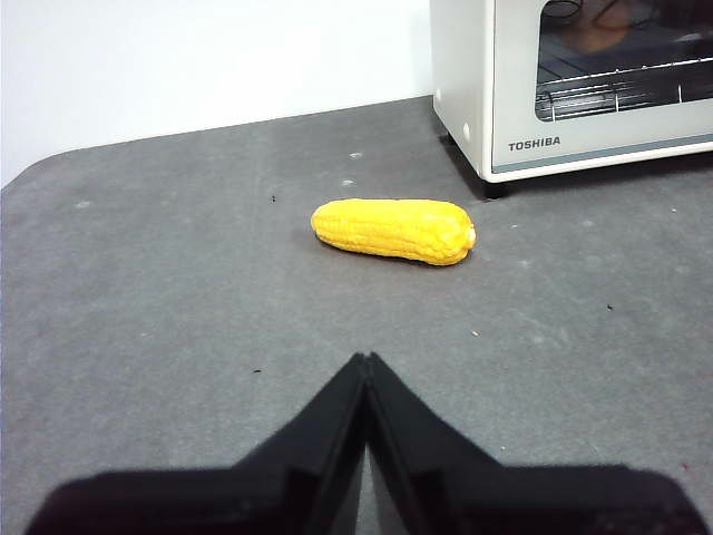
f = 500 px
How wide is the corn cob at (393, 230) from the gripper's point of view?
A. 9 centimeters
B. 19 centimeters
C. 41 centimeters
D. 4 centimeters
D
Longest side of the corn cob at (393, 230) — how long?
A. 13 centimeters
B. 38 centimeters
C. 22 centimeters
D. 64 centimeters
A
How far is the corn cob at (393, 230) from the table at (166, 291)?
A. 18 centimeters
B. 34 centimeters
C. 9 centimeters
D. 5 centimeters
A
